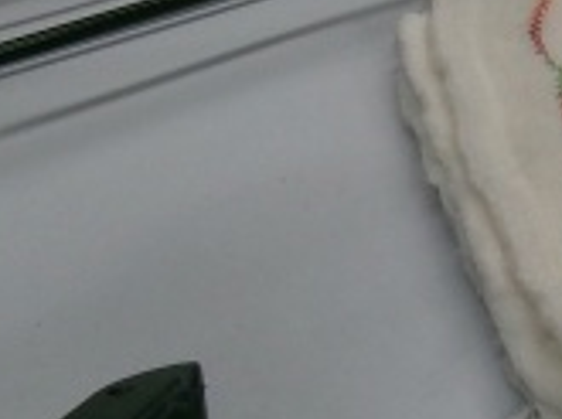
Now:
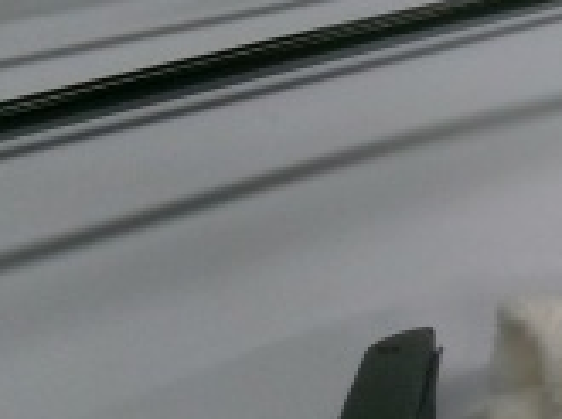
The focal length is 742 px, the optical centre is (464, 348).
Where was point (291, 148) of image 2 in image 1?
[252, 35]
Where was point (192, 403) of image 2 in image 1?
[212, 162]
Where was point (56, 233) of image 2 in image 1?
[112, 91]
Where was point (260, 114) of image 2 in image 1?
[229, 20]
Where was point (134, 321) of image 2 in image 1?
[169, 128]
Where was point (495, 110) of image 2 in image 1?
[383, 2]
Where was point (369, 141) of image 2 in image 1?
[302, 26]
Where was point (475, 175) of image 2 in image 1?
[374, 36]
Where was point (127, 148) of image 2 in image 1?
[148, 46]
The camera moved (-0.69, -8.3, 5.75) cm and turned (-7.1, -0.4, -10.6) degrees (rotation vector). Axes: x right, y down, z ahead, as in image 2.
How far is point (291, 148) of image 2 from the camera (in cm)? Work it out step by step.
Match in image 1: (252, 35)
Lens distortion: small
Without the rotation = (252, 35) rotated by (7.1, 0.4, 10.6) degrees = (318, -115)
Disparity in y = -115 - 148 = -263 px
Pixels from centre = -115 - 348 = -463 px
Depth = (focal length · move down - pixels from centre · move ahead) / disparity = (742 · (-8.3) - (-463) · 5.75) / (-263) = (-6158.6 - (-2662.25)) / (-263) = -3496.35 / (-263) = 13.3 cm
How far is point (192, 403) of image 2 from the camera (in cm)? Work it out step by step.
Match in image 1: (212, 162)
Lens distortion: small
Without the rotation = (212, 162) rotated by (7.1, 0.4, 10.6) degrees = (256, 16)
Disparity in y = 16 - 403 = -387 px
Pixels from centre = 16 - 348 = -332 px
Depth = (focal length · move down - pixels from centre · move ahead) / disparity = (742 · (-8.3) - (-332) · 5.75) / (-387) = (-6158.6 - (-1909)) / (-387) = -4249.6 / (-387) = 11.0 cm
